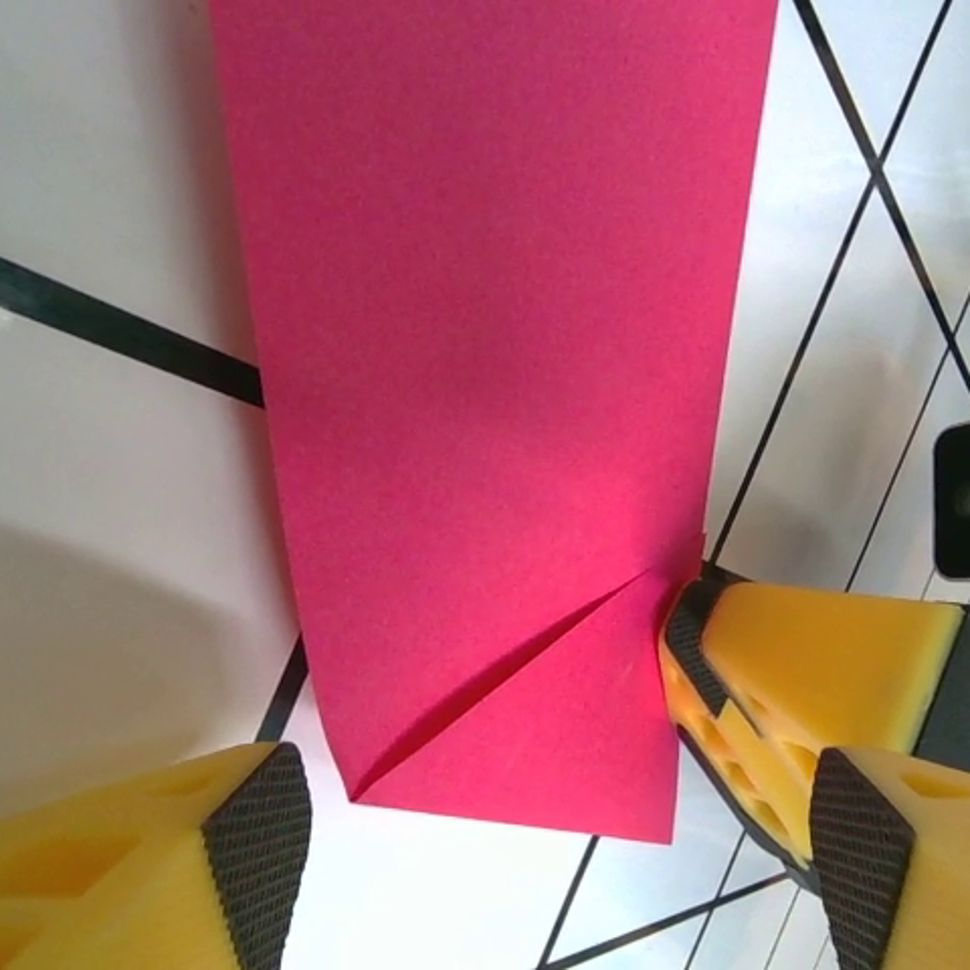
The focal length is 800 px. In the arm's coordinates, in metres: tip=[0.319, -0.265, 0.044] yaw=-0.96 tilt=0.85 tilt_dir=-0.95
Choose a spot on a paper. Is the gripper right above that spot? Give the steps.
Paper: pixel (496, 190)
Going straight down, the gripper lands at: (390, 667)
Error right in the image ≈ 0.022 m
Error up in the image ≈ 0.061 m
Image right, in the arm's axes = (cos(yaw), sin(yaw)) = (cos(-0.96), sin(-0.96)) = (0.574, -0.819)
Image up, in the arm's axes = (-sin(yaw), cos(yaw)) = (0.819, 0.574)
Move = error right × image right + error up × image up = 0.022 × (0.574, -0.819) + 0.061 × (0.819, 0.574) = (0.063, 0.017) m
New position = tip + move = (0.319, -0.265) + (0.063, 0.017) = (0.382, -0.248) m
Distance to move = √(0.063² + 0.017²) = 0.065 m
Lined up (within 0.02 m)? 0.065 ≥ 0.02, so no
